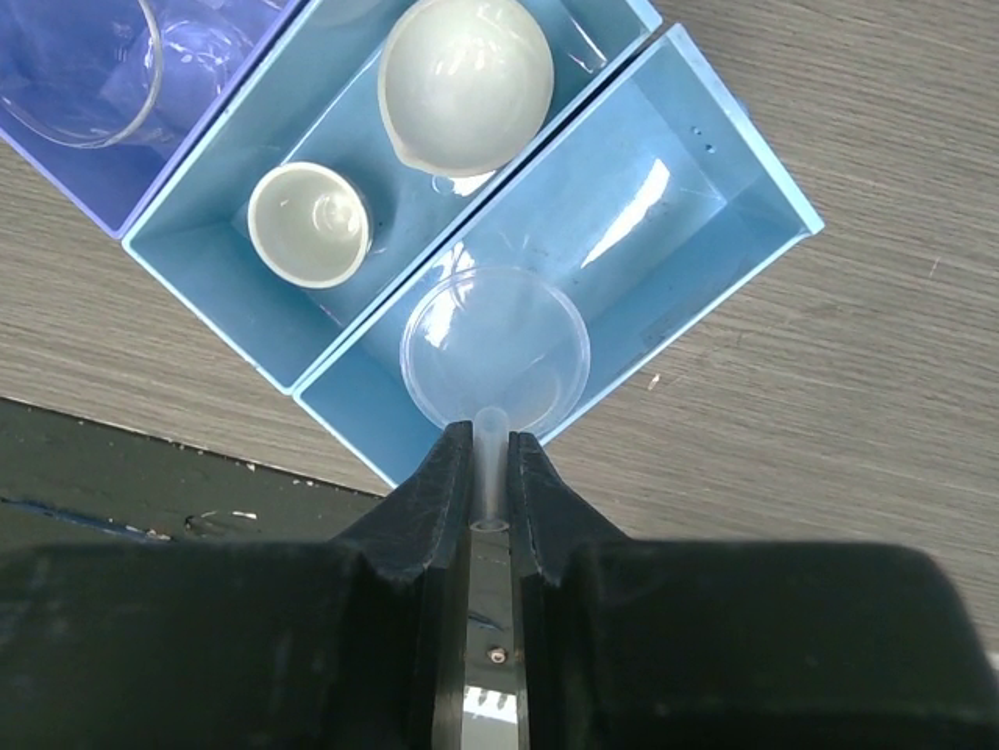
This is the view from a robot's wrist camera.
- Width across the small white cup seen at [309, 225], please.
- 4.6 cm
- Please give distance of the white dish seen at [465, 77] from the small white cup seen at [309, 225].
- 8.0 cm
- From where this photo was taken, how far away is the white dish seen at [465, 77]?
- 21.8 cm
